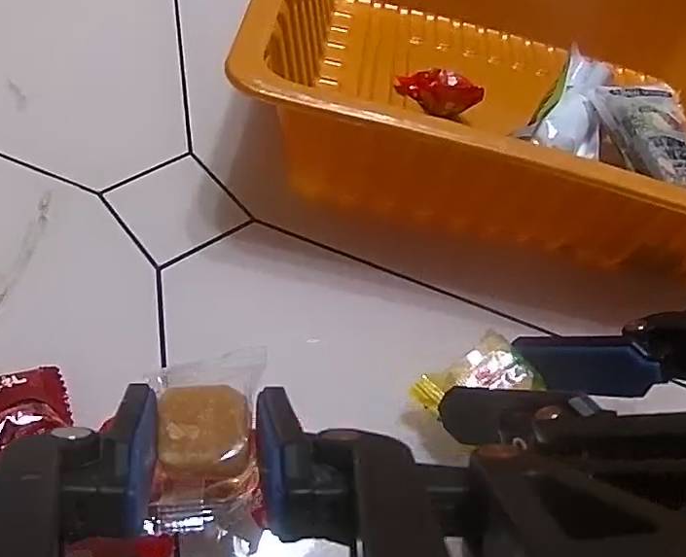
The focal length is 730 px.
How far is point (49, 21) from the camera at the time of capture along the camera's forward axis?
33.7 centimetres

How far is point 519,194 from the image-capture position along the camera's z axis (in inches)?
10.49

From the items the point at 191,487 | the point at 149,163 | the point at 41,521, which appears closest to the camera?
the point at 41,521

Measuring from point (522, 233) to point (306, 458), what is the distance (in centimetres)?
20.9

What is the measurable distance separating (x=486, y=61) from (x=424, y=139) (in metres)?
0.172

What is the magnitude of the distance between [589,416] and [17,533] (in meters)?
0.139

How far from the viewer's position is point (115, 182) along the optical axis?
280mm

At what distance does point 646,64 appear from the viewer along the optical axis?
40.1 cm

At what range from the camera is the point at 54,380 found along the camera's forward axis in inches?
8.66

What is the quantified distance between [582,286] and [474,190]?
69 millimetres

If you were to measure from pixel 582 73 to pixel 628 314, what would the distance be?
4.89 inches

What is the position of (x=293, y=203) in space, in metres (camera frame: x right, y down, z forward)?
(-0.020, -0.030, 0.292)

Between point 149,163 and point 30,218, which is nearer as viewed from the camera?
point 30,218

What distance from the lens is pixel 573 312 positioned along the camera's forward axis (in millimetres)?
287

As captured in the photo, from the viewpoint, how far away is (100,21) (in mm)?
343

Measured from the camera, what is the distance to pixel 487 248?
0.298m

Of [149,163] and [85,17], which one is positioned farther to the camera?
[85,17]

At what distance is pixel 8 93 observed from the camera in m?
0.299

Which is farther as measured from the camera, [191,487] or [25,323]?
[25,323]

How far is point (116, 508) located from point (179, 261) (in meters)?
0.177

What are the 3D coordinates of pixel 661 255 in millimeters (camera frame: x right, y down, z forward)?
(137, -8, 290)

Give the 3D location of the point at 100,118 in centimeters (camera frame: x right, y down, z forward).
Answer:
(-10.5, -7.0, 30.0)

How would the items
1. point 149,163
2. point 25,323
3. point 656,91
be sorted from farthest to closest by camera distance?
1. point 656,91
2. point 149,163
3. point 25,323
